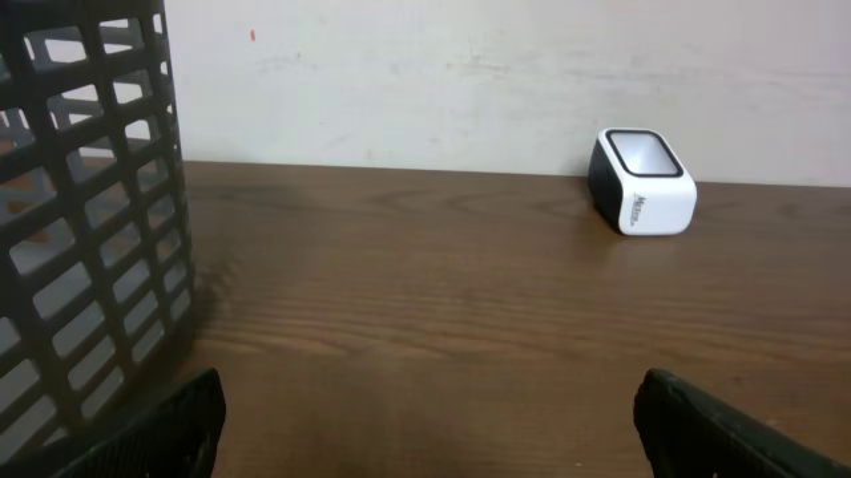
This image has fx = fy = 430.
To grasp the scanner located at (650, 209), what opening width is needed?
Just about 114 mm.

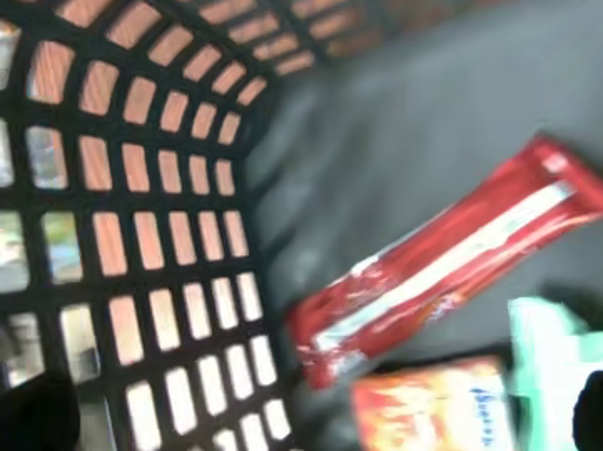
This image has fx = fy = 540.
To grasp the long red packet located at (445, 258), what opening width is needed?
Just about 43 mm.

